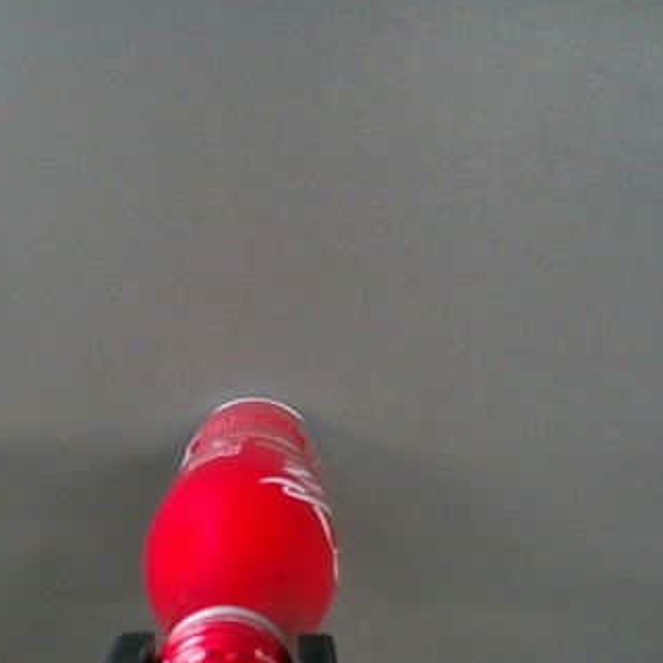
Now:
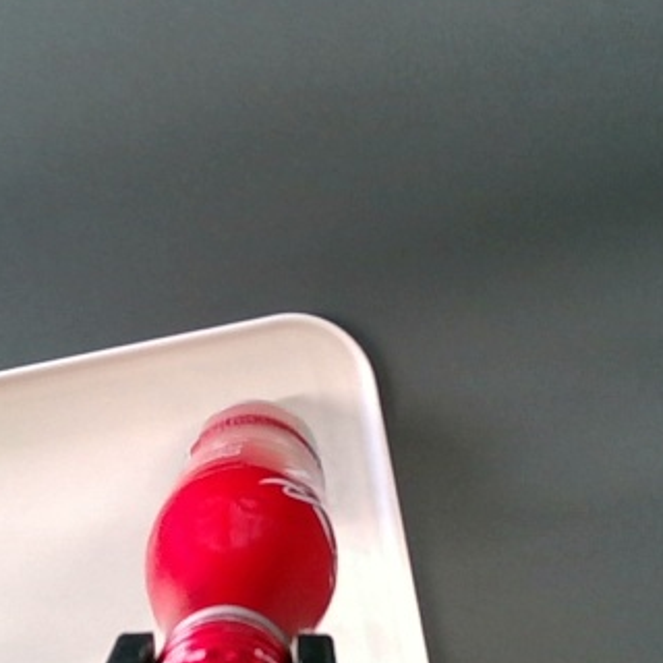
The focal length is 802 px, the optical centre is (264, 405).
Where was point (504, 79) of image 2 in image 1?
out of view
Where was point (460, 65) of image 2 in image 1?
out of view
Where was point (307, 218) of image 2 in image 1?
out of view
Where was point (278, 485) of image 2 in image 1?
moved
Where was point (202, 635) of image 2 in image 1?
moved
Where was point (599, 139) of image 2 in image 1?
out of view
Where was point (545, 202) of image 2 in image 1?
out of view
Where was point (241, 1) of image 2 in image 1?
out of view
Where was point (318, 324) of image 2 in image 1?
out of view
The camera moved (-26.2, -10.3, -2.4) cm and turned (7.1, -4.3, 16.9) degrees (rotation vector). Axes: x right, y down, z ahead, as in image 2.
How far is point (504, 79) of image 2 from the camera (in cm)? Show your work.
Match in image 1: out of view, so can't triangulate
Depth by eye ≈ 32.7 cm
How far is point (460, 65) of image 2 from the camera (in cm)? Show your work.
Match in image 1: out of view, so can't triangulate
Depth by eye ≈ 32.8 cm
